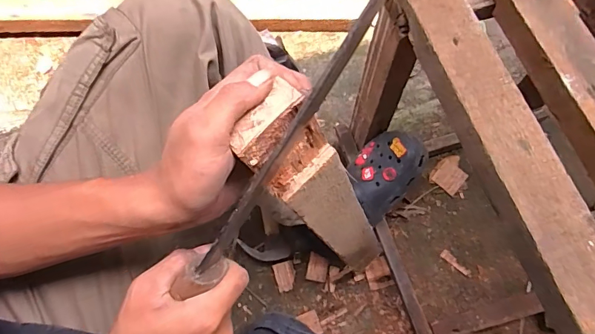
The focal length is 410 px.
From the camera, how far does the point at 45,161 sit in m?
0.365

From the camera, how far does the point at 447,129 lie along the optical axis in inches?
34.27

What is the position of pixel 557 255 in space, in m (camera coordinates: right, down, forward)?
(0.215, 0.073, 0.340)

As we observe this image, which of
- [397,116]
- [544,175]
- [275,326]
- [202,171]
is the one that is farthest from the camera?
[397,116]

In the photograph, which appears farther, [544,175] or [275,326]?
[275,326]

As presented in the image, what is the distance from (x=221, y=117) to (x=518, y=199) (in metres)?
0.267

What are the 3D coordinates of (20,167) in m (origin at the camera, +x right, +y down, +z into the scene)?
(-0.251, 0.000, 0.374)

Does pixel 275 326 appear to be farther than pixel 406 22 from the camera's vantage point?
Yes

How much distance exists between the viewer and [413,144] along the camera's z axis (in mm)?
641

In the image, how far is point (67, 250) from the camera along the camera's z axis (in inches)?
11.65

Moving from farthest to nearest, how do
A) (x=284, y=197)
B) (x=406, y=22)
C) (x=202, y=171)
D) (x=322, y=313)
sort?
(x=322, y=313) → (x=406, y=22) → (x=284, y=197) → (x=202, y=171)

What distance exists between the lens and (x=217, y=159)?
0.252m

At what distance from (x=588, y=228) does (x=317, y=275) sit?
0.470 m

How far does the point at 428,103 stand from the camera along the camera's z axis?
0.891m

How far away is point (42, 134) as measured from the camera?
370mm

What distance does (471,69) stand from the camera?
40.0 cm

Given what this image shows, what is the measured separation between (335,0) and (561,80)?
0.652 metres

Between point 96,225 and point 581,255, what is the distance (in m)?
0.378

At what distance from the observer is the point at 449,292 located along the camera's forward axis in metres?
0.746

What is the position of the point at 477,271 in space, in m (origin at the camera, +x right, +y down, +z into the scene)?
(0.333, 0.193, 0.763)

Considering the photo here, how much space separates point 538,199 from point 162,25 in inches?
14.17

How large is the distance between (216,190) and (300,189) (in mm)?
75

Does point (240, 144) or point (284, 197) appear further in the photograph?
point (284, 197)
